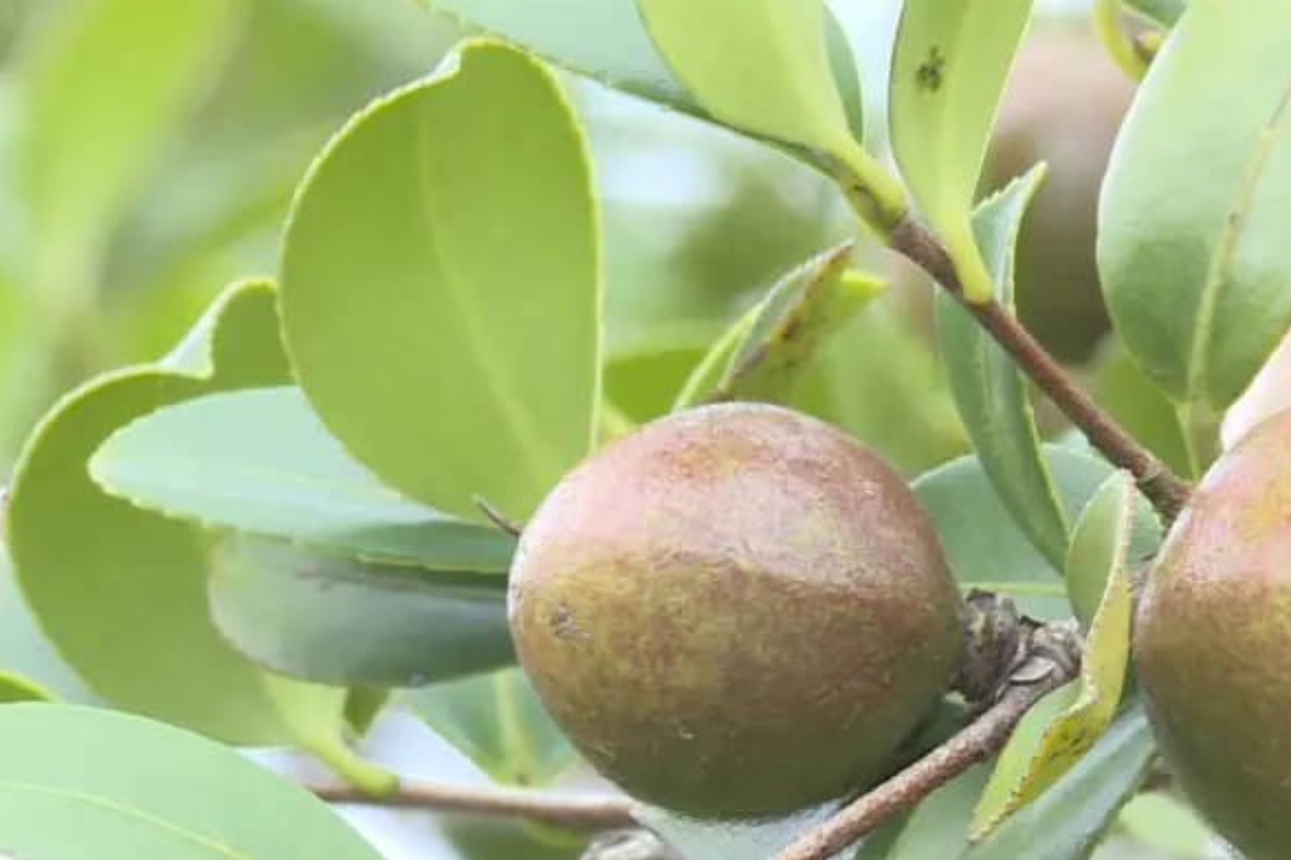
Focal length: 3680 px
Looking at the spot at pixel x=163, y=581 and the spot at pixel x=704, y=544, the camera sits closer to the spot at pixel x=704, y=544.
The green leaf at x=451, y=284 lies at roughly 306 mm from the camera.
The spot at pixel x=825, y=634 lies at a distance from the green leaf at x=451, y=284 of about 57 mm.
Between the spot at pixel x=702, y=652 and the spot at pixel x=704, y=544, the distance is 8 mm.
